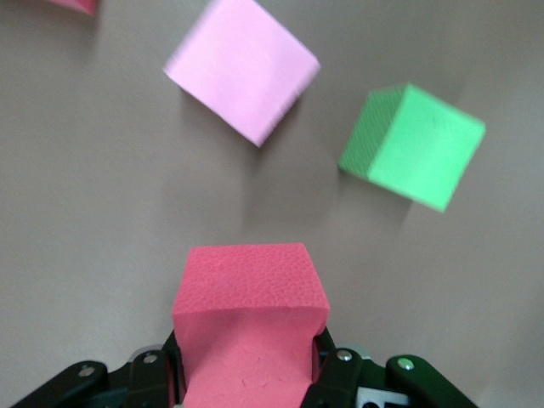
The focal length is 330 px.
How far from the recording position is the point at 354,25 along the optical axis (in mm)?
239

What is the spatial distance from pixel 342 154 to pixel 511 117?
150 millimetres

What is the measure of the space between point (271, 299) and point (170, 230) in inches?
6.25

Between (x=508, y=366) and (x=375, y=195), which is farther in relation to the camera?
(x=508, y=366)

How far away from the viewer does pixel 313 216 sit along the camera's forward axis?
0.27 meters

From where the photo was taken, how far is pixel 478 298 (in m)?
0.31

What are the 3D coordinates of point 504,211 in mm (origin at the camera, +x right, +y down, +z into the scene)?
(207, 5, 293)

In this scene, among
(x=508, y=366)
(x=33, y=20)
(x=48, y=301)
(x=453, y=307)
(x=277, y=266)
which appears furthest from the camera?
(x=508, y=366)

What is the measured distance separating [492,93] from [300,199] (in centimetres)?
18.0

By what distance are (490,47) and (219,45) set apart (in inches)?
8.67

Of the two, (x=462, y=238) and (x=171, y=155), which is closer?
(x=171, y=155)

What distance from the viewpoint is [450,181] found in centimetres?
21.3

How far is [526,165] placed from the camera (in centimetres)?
28.6

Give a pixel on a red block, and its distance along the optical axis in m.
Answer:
(251, 292), 0.124 m

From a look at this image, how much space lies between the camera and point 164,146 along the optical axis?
24.1 centimetres

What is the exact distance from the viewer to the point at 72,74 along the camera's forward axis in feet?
0.73

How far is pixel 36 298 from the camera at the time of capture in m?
0.25

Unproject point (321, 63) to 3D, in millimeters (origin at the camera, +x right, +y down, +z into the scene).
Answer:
(35, -105, 243)
